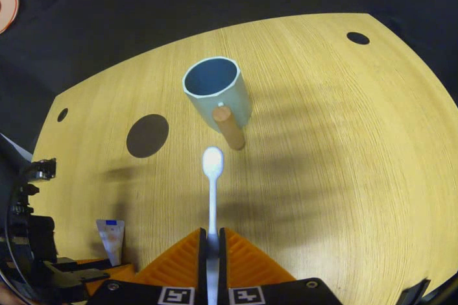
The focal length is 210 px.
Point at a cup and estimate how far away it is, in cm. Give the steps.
Location: (211, 80)
Opposite edges: (192, 103), (245, 86)
Size in the image = sqrt((245 - 192)^2 + (103 - 86)^2) = 56 px
Physical size: about 8.0 cm
Distance = focal length * physical size / size in the image = 210 * 8.0 / 56 = 30.0 cm
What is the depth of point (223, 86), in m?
0.339
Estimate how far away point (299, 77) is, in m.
0.351
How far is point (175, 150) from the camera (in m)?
0.379
